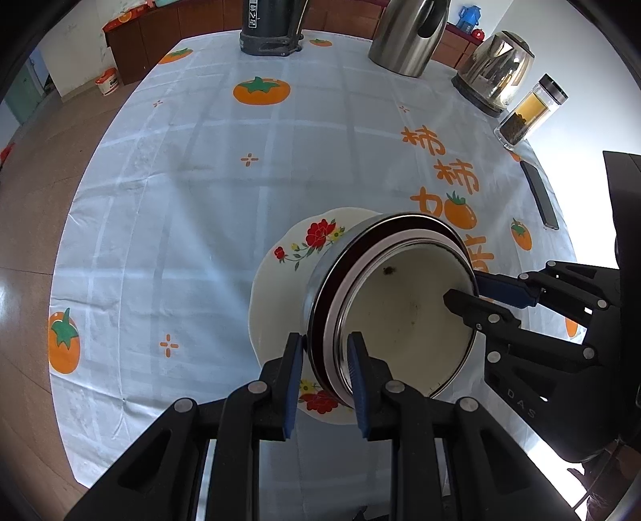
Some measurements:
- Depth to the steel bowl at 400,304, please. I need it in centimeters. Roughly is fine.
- 17 cm.
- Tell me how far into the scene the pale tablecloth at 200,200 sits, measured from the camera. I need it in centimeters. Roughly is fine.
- 23 cm.
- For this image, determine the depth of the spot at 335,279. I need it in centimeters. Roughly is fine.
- 12 cm.
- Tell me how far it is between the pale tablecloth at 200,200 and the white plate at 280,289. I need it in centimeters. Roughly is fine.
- 14 cm.
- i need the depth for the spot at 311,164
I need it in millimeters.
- 266 mm.
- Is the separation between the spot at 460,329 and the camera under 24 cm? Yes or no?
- Yes.
